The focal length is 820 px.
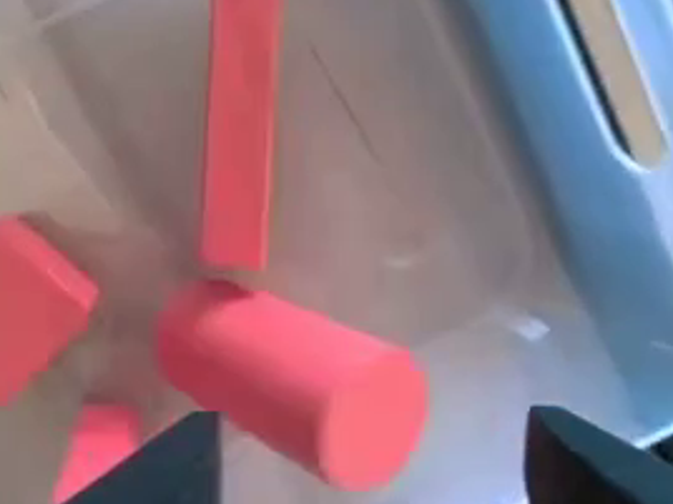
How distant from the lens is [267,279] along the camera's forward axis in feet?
0.706

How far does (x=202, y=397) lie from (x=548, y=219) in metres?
0.107

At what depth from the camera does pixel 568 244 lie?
22.5 centimetres

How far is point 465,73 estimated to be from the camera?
0.221 metres

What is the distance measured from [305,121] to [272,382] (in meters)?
0.081

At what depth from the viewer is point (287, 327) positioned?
171 mm

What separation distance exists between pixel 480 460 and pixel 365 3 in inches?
5.09

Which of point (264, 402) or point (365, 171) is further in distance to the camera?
point (365, 171)

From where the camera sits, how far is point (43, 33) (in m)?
0.202

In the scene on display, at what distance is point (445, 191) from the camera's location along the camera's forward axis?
0.222 m

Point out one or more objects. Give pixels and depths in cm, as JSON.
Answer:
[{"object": "red cylinder", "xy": [290, 382], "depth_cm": 15.6}, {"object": "thin bar", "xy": [237, 121], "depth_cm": 18.2}]

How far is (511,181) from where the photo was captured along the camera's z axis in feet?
0.737

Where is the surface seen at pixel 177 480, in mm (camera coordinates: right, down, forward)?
(-16, 23, 81)

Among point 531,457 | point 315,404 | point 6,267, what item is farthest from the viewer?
point 6,267

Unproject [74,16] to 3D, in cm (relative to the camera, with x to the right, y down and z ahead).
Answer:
(-6.5, -5.8, 20.3)

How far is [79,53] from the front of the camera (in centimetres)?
20.4

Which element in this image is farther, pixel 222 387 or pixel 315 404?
pixel 222 387
